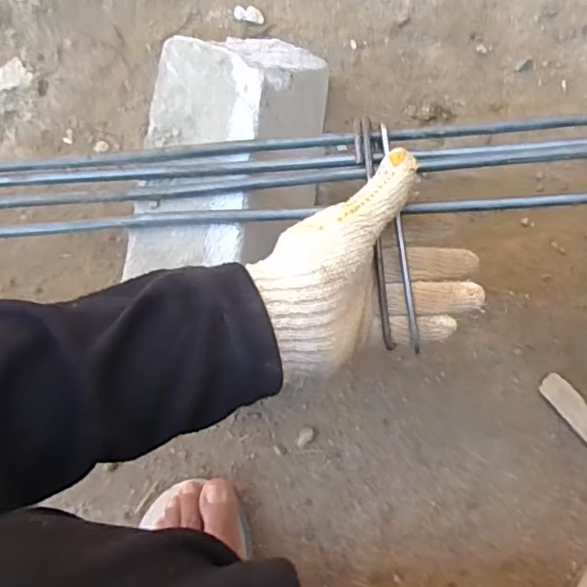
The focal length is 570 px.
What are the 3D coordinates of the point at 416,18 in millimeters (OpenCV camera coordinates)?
(133, -292, 566)

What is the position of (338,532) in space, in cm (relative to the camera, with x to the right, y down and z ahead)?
(4.6, 20.8, 51.7)

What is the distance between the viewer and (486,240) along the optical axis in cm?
53.4

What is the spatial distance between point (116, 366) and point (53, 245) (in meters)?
0.392

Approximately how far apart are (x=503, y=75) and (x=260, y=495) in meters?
0.475

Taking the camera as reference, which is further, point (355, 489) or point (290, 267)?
point (355, 489)

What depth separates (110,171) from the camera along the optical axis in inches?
14.95

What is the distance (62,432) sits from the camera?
25.6 centimetres

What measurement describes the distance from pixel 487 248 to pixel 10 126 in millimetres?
512

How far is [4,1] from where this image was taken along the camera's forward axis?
650 millimetres

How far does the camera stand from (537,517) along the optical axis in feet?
1.593

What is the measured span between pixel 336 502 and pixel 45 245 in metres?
0.378

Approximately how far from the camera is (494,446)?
501 millimetres

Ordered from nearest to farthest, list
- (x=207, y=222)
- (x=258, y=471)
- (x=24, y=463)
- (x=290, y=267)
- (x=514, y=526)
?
(x=24, y=463)
(x=290, y=267)
(x=207, y=222)
(x=514, y=526)
(x=258, y=471)

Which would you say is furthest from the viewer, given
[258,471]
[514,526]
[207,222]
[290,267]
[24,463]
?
[258,471]

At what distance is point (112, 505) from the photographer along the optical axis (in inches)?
22.28

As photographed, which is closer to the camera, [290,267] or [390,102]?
[290,267]

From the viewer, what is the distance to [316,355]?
0.297m

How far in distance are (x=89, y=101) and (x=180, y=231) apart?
331 mm

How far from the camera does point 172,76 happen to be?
38.6cm

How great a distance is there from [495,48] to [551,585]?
51.1cm

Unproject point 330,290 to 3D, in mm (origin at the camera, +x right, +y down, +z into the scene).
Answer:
(22, -2, 289)

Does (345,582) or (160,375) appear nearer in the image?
(160,375)
